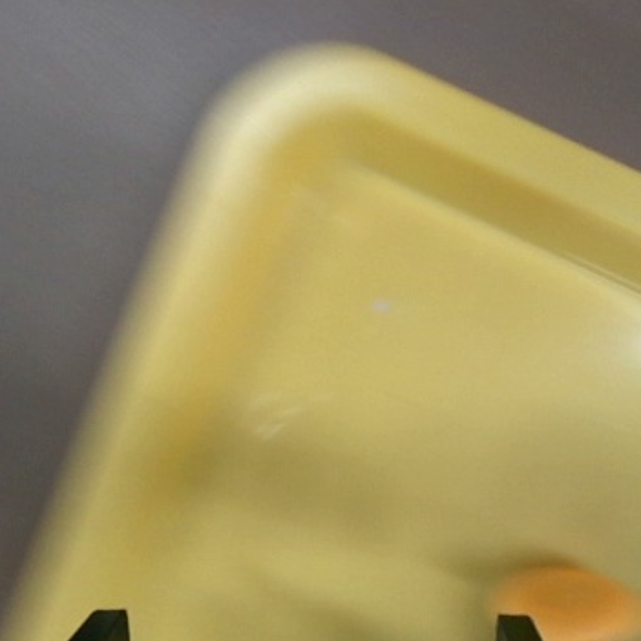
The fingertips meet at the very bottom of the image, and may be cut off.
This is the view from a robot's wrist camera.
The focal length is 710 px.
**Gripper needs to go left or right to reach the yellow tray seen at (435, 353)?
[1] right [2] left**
1

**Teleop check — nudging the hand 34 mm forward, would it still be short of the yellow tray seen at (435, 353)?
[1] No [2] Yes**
2

